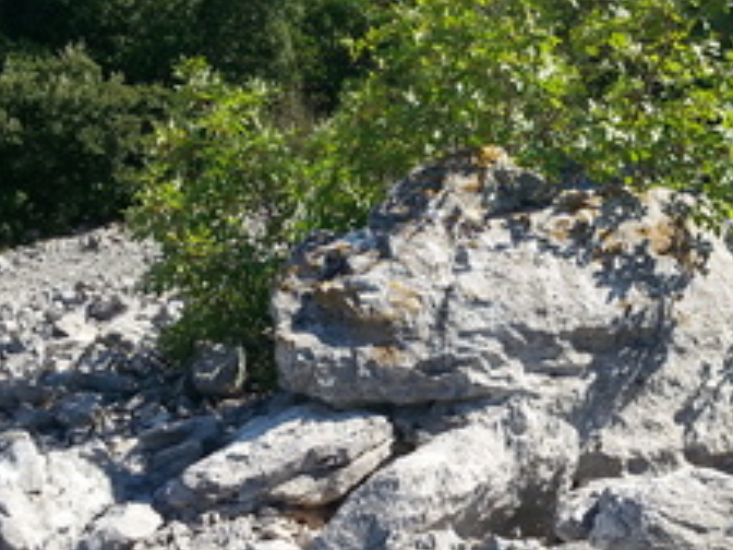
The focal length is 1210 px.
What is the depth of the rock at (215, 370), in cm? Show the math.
Edges: (189, 370), (247, 370)
True span ≈ 30.6 cm
Span in pixels = 247 - 189 = 58 px
Depth = focal length × true span / span in pixels = 1210 × 30.6 / 58 = 638.4 cm
